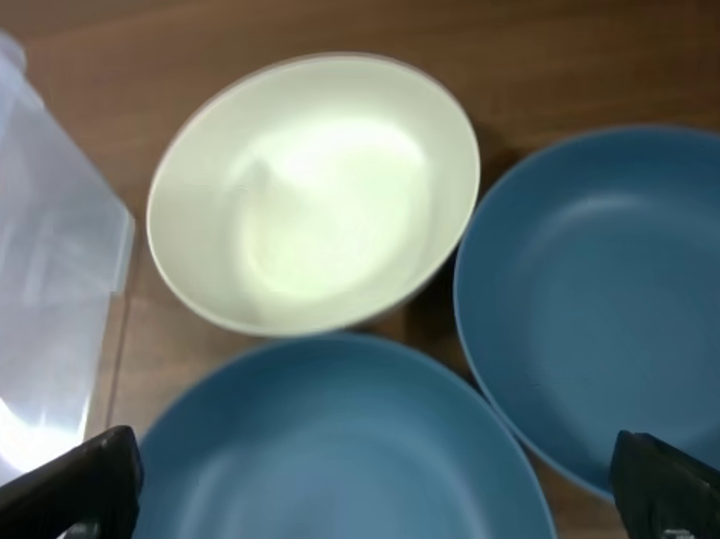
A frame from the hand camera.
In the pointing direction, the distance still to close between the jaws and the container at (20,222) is 156 mm.
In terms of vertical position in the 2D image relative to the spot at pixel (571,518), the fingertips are further up.
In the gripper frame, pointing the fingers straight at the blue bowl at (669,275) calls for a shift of 160 mm to the right and 48 mm down.
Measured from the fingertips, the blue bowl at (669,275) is 250 mm away.
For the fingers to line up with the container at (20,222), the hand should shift 183 mm to the left.
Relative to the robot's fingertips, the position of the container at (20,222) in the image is higher.
